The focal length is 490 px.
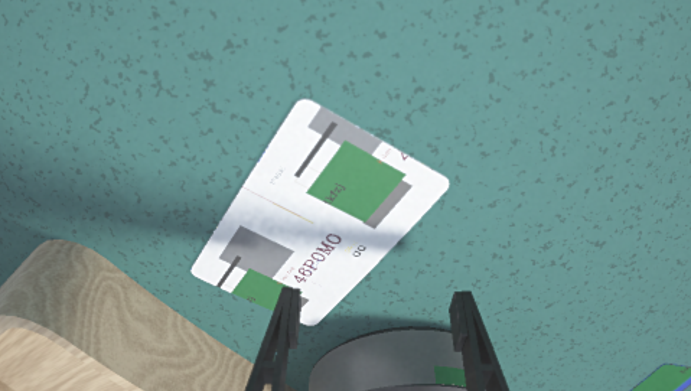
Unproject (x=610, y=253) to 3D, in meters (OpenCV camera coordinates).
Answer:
(0.102, 0.025, 0.171)

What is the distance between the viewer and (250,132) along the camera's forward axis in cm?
14.1

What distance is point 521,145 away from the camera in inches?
5.60

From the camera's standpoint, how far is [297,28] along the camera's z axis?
0.399ft

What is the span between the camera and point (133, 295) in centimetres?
17.9

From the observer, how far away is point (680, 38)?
0.390 ft

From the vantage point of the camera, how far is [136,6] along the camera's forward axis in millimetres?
117

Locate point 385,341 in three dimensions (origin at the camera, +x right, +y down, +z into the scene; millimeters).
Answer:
(16, 57, 185)

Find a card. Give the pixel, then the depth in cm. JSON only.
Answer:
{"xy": [316, 212], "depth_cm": 15.7}

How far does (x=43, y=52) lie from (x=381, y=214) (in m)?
0.118

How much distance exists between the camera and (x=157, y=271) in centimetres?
17.9

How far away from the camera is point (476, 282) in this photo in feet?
0.585
